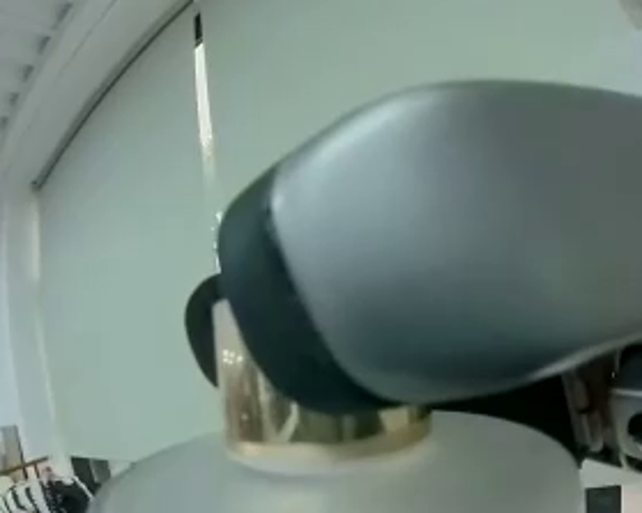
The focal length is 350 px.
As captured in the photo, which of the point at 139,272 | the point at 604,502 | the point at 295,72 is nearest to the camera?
the point at 604,502

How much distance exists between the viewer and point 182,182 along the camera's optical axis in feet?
4.010

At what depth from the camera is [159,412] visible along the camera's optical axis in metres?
1.117

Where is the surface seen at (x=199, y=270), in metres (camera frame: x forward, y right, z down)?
(1.102, -0.389, 0.033)

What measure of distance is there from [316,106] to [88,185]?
1344 millimetres

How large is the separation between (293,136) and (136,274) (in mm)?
800

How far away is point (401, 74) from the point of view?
872 millimetres

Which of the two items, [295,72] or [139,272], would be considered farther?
[139,272]

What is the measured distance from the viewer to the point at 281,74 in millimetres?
1075

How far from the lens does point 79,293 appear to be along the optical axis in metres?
1.581

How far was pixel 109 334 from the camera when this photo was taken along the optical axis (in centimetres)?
137.0

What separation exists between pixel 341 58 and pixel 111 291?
1.235 m

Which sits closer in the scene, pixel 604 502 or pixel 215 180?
pixel 604 502

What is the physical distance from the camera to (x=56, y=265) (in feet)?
5.932

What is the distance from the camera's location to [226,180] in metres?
1.108

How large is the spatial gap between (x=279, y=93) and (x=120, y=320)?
3.423 ft

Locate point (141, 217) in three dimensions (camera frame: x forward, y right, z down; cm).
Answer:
(133.6, -70.0, -17.9)

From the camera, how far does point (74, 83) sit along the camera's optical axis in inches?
66.00

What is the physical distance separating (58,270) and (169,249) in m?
1.116

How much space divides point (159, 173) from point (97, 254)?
0.541 m

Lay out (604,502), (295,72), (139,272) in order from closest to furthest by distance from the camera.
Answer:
(604,502)
(295,72)
(139,272)

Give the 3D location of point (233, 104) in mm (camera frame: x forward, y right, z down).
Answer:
(1158, -284, -508)
